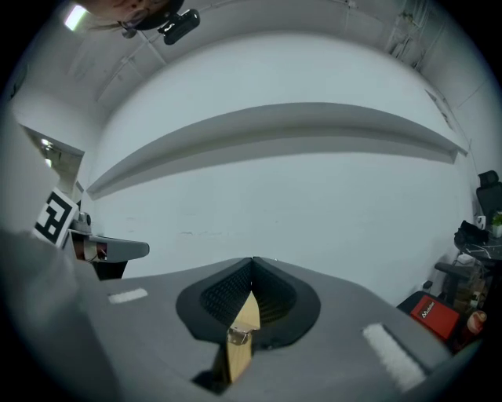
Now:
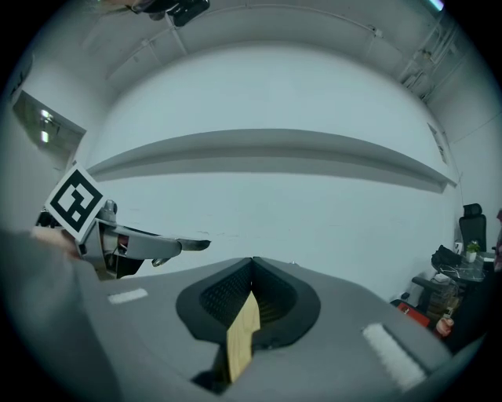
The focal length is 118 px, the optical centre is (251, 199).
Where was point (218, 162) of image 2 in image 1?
[196, 159]
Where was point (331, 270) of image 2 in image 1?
[335, 266]
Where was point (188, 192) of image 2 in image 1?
[171, 194]
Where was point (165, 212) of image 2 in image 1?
[153, 217]
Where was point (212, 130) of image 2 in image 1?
[181, 127]
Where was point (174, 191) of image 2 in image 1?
[159, 195]
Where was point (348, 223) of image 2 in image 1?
[351, 206]
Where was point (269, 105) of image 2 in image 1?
[236, 89]
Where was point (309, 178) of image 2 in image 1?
[294, 159]
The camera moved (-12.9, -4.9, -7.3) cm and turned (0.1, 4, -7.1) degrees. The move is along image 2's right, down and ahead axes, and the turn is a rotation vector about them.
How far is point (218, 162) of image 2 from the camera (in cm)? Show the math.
In image 1: (196, 159)
Lens distortion: too large to triangulate
Depth by eye ≈ 66.3 cm
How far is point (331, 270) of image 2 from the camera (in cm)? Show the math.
In image 1: (335, 266)
Lens distortion: too large to triangulate
Depth by eye ≈ 50.5 cm
